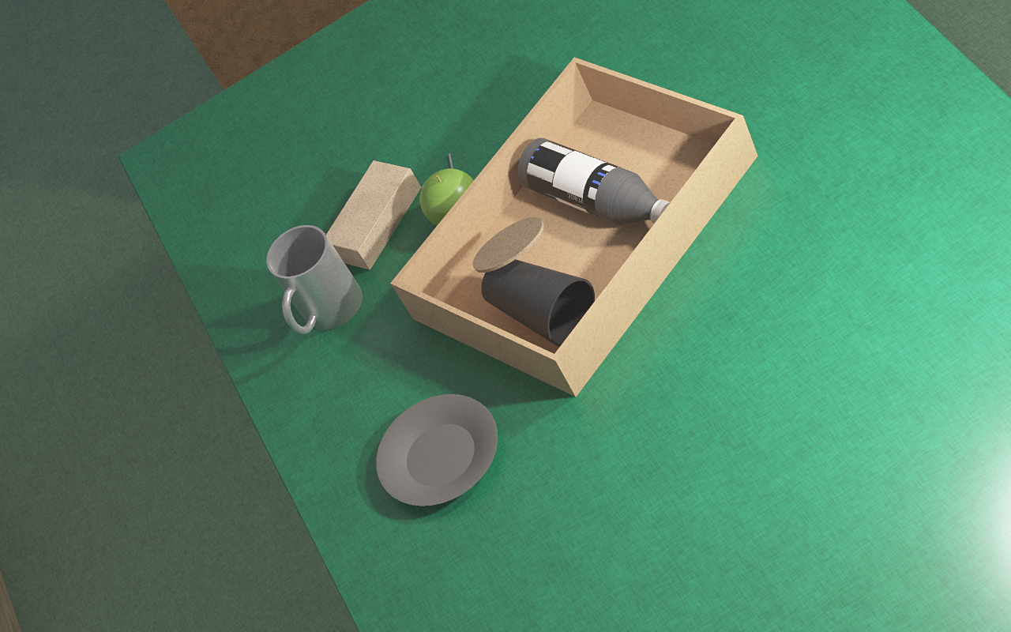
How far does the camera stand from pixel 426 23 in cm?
266.5

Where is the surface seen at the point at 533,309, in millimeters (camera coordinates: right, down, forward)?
(32, -8, 2209)

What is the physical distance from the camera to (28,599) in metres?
3.491

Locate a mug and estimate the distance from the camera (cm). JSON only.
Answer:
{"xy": [313, 280], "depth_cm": 232.2}

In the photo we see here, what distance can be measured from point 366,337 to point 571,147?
0.354 m

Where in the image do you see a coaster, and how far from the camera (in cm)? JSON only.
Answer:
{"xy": [508, 244], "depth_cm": 227.5}

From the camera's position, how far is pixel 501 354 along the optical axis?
2.255m

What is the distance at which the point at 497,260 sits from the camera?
225.5 centimetres

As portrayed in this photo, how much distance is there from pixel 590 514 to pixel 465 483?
0.154 meters

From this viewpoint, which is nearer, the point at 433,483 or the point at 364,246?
the point at 433,483

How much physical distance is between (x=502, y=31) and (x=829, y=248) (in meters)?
0.623

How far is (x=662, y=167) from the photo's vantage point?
2.362 metres

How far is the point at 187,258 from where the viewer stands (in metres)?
2.553

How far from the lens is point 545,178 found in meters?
2.343

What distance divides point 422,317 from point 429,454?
190 mm

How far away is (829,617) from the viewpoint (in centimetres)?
194.3

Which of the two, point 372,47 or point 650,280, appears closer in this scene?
point 650,280

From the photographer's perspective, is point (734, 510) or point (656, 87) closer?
point (734, 510)

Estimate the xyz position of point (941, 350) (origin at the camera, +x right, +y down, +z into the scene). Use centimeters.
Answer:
(46.9, 3.7, 208.1)
